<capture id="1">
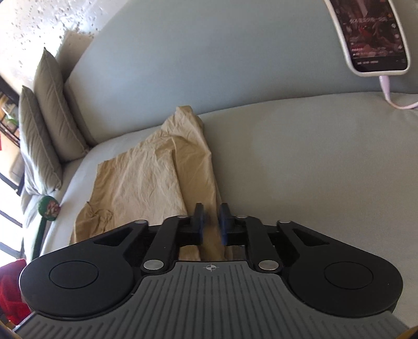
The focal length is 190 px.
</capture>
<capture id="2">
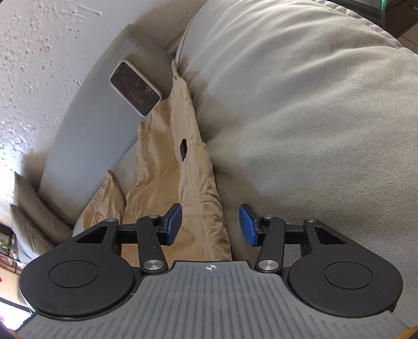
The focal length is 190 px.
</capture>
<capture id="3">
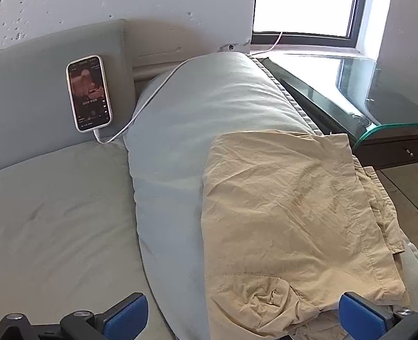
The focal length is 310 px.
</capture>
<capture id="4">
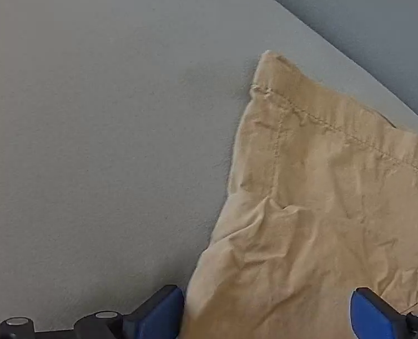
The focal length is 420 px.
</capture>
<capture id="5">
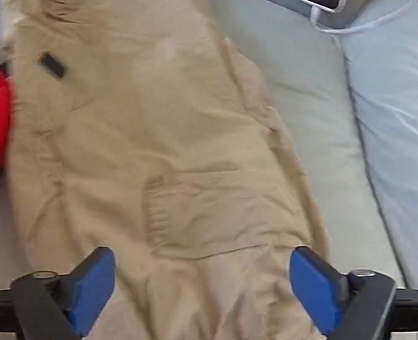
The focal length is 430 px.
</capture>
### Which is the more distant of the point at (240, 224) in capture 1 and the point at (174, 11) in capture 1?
the point at (174, 11) in capture 1

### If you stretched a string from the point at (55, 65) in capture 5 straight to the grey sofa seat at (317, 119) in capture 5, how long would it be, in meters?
approx. 0.330 metres

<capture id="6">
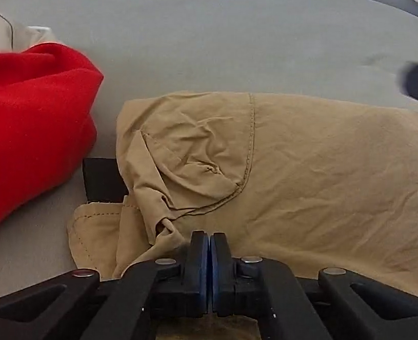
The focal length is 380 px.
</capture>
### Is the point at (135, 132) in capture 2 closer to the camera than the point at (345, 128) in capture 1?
no

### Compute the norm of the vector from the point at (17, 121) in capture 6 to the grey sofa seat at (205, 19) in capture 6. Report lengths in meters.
approx. 0.268 metres

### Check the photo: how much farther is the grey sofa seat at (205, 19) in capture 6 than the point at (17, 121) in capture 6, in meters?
approx. 0.217 metres

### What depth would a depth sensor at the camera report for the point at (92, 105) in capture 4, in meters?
approx. 0.179 metres

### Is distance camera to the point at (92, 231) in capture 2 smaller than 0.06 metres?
no

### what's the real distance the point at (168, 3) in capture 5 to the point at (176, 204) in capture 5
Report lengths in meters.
approx. 0.278 metres

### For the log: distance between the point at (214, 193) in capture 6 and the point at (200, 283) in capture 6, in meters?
approx. 0.060 metres

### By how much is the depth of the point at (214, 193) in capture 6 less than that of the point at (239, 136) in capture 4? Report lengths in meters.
0.042 metres

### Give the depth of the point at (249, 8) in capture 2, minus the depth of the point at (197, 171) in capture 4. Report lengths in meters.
0.061 metres

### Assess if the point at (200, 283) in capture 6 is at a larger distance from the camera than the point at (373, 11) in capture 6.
no

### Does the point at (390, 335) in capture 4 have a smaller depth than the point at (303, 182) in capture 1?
yes

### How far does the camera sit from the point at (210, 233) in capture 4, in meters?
approx. 0.175 metres

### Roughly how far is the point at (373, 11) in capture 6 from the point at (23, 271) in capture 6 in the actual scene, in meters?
approx. 0.523 metres

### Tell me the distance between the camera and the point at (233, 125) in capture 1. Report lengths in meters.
approx. 0.271 metres

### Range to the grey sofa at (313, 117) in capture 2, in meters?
approx. 0.136 metres

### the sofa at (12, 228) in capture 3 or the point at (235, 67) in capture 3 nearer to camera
the sofa at (12, 228) in capture 3

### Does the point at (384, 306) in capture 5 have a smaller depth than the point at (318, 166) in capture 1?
yes

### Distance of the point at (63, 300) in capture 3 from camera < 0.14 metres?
no

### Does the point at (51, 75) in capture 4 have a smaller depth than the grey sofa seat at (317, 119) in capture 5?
yes

